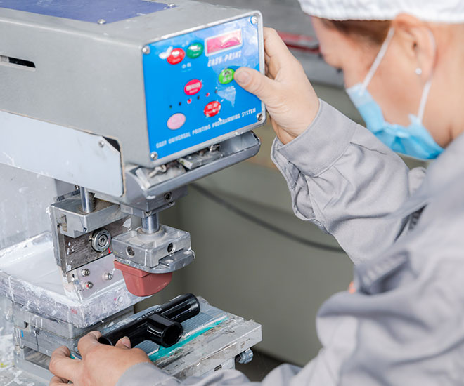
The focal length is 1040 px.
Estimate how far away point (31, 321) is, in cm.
166.8
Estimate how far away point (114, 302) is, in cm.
165.7
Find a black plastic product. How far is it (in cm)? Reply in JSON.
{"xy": [158, 323], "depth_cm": 161.4}
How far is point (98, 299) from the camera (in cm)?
162.9
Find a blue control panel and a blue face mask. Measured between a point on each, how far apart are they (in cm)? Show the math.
Blue control panel: at (200, 87), depth ≈ 138.5 cm
Blue face mask: at (390, 131), depth ≈ 144.6 cm
Gap in the image plane ≈ 26.9 cm
Depth gap = 144.6 − 138.5 = 6.1 cm
Total distance = √(gap in the image plane² + depth gap²) = √(26.9² + 6.1²) = 27.6 cm
